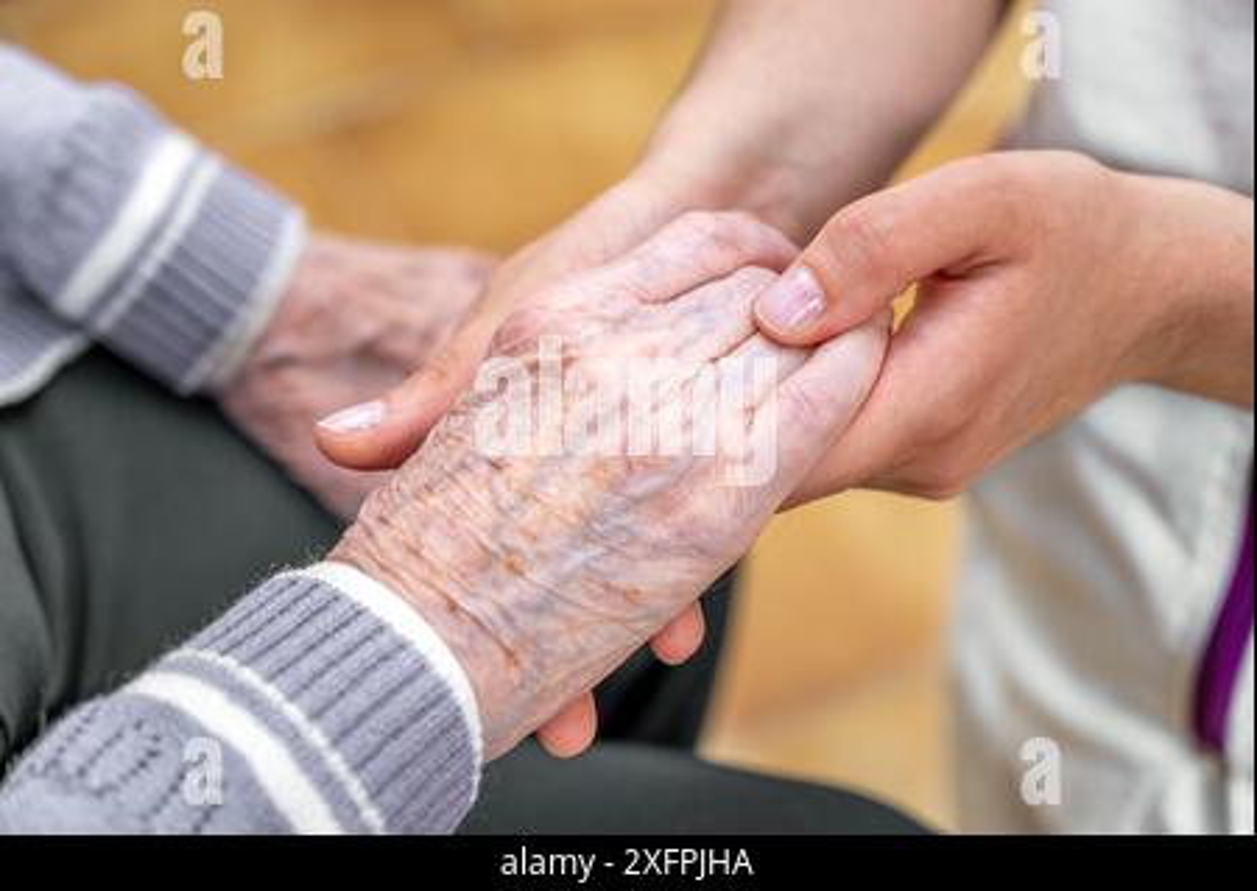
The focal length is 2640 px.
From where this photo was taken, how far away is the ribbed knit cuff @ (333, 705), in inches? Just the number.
26.6
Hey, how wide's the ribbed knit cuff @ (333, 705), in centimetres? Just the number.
8.0
